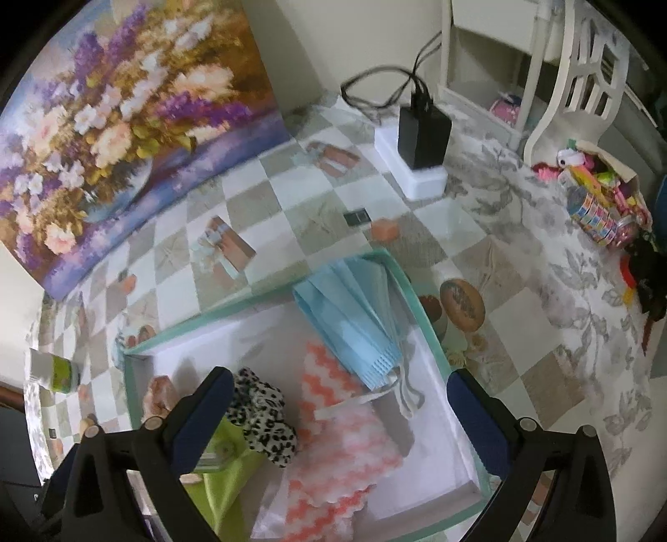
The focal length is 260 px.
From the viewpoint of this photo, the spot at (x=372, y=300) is 18.2cm away.
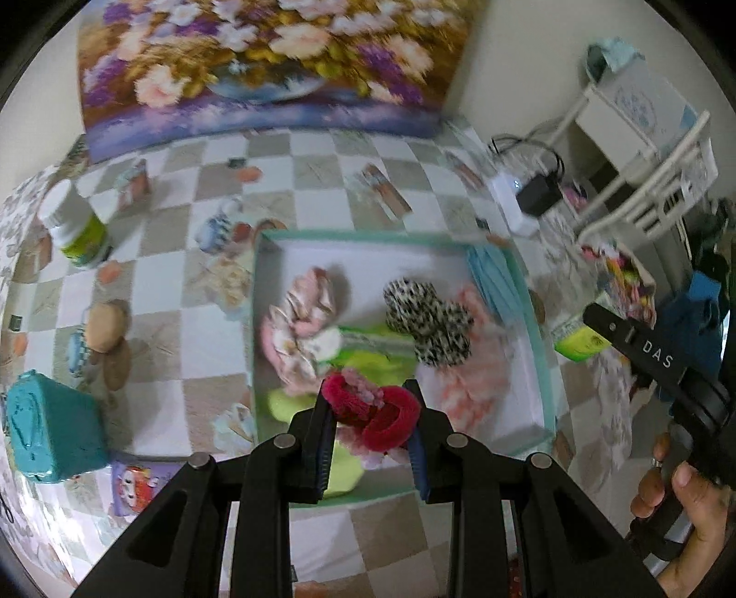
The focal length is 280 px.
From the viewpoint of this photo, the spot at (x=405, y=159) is 37.1cm away.
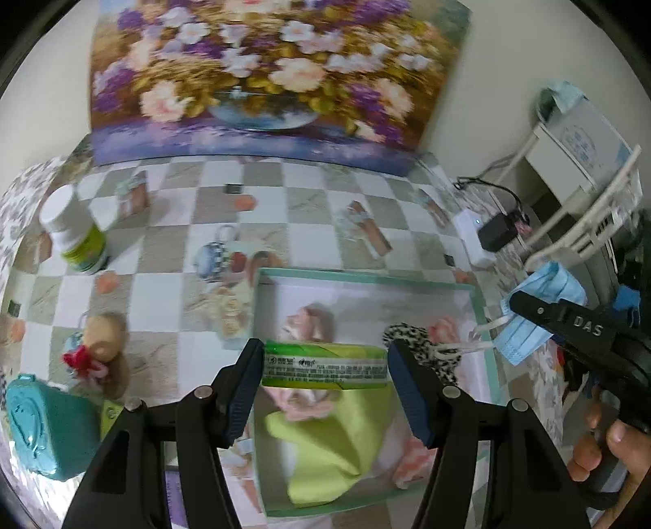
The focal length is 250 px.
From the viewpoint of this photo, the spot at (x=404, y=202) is 39.9cm away.
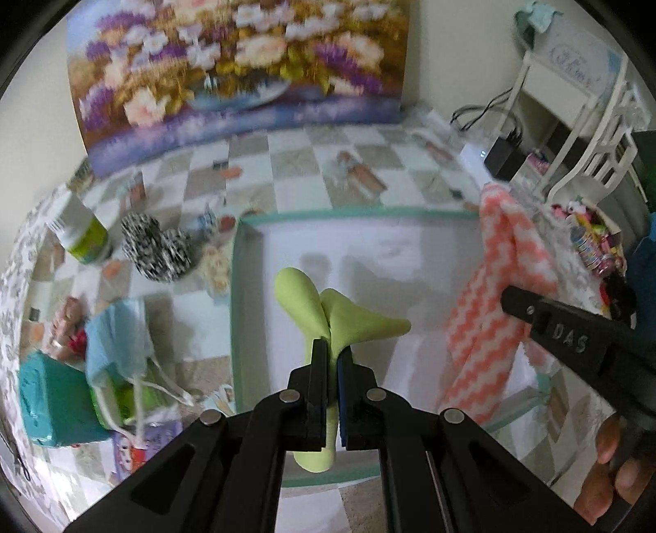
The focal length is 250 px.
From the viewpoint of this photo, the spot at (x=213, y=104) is 29.8cm away.
